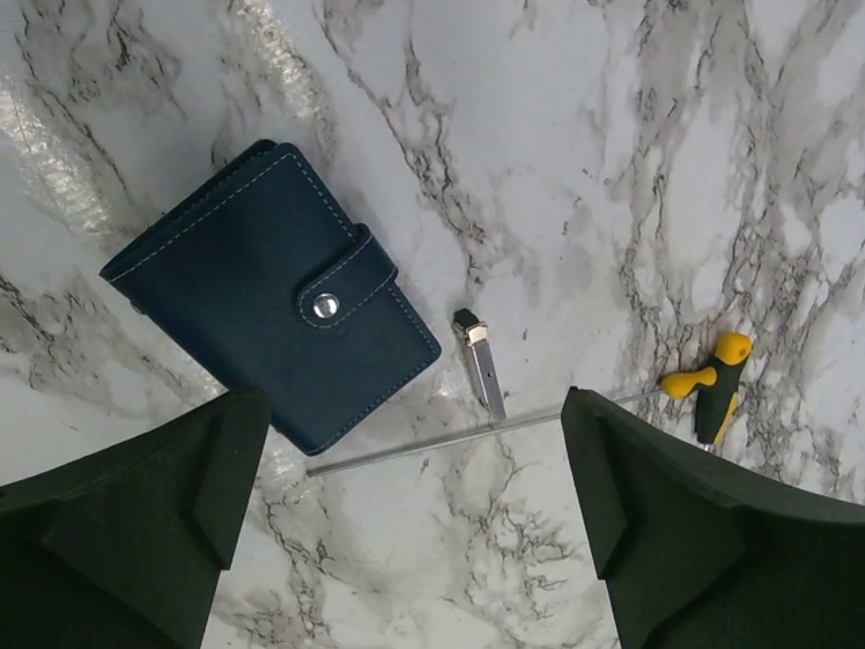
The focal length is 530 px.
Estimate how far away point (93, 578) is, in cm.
7.3
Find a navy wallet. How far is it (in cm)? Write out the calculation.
Position in the image: (275, 290)
Opposite edges: (187, 199), (373, 408)
Apparent span = sqrt((373 - 187)^2 + (408 - 199)^2) = 280 px
True span: about 10.5 cm
Distance = focal length * true span / apparent span = 530 * 10.5 / 280 = 19.9 cm
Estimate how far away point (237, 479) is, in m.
0.125
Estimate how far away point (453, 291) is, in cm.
23.5
